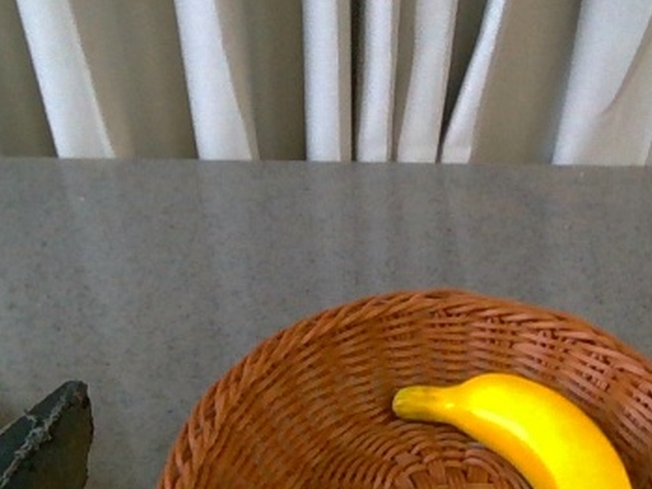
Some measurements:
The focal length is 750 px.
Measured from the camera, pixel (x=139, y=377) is 44.1 cm away.
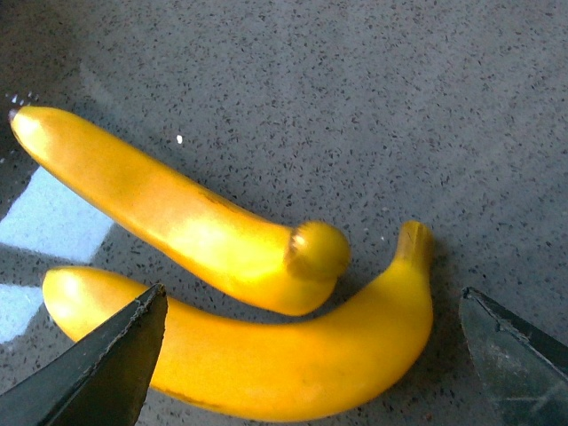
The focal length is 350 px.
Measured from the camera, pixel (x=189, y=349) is 14.1 cm away.
